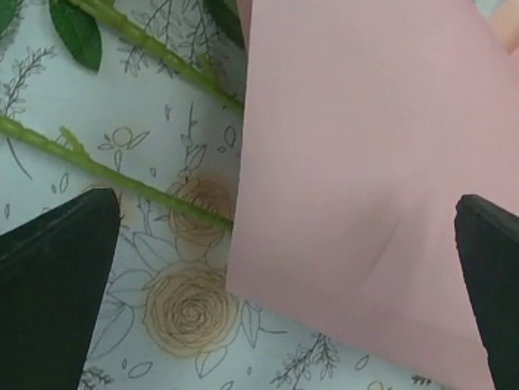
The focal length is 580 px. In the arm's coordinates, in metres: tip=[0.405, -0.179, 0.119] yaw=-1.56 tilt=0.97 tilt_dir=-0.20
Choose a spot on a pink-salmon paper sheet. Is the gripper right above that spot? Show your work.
Pink-salmon paper sheet: at (394, 102)
Where the gripper would land: (275, 204)
Offset right in the picture ≈ 0.034 m
Offset up in the picture ≈ 0.029 m
Picture right, in the arm's axes = (cos(yaw), sin(yaw)) = (cos(-1.56), sin(-1.56)) = (0.011, -1.000)
Picture up, in the arm's axes = (-sin(yaw), cos(yaw)) = (1.000, 0.011)
Move = offset right × picture right + offset up × picture up = 0.034 × (0.011, -1.000) + 0.029 × (1.000, 0.011) = (0.029, -0.034) m
Goal = tip + move = (0.405, -0.179) + (0.029, -0.034) = (0.434, -0.213) m
Distance to move = √(0.029² + (-0.034)²) = 0.045 m
Lined up (within 0.02 m)? 0.045 ≥ 0.02, so no
